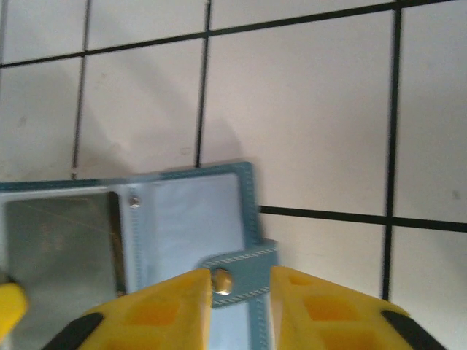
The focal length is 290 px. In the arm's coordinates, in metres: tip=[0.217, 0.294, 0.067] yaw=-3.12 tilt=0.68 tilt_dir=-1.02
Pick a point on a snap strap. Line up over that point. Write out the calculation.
Snap strap: at (241, 273)
Going straight down, the gripper lands at: (279, 259)
Error right in the image ≈ -0.016 m
Error up in the image ≈ -0.006 m
Image right, in the arm's axes = (cos(yaw), sin(yaw)) = (cos(-3.12), sin(-3.12)) = (-1.000, -0.022)
Image up, in the arm's axes = (-sin(yaw), cos(yaw)) = (0.022, -1.000)
Move = error right * image right + error up * image up = -0.016 * (-1.000, -0.022) + (-0.006) * (0.022, -1.000) = (0.016, 0.006) m
Target = tip + move = (0.217, 0.294) + (0.016, 0.006) = (0.233, 0.300) m
Distance to move = sqrt(0.016^2 + 0.006^2) = 0.017 m
Lined up before moving (within 0.02 m)? 0.017 < 0.02, so yes
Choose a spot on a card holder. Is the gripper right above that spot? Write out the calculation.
Card holder: at (190, 219)
Going straight down, the gripper lands at: (279, 259)
Error right in the image ≈ -0.052 m
Error up in the image ≈ 0.019 m
Image right, in the arm's axes = (cos(yaw), sin(yaw)) = (cos(-3.12), sin(-3.12)) = (-1.000, -0.022)
Image up, in the arm's axes = (-sin(yaw), cos(yaw)) = (0.022, -1.000)
Move = error right * image right + error up * image up = -0.052 * (-1.000, -0.022) + 0.019 * (0.022, -1.000) = (0.052, -0.018) m
Target = tip + move = (0.217, 0.294) + (0.052, -0.018) = (0.269, 0.276) m
Distance to move = sqrt(0.052^2 + (-0.018)^2) = 0.055 m
Lined up (within 0.02 m)? 0.055 >= 0.02, so no
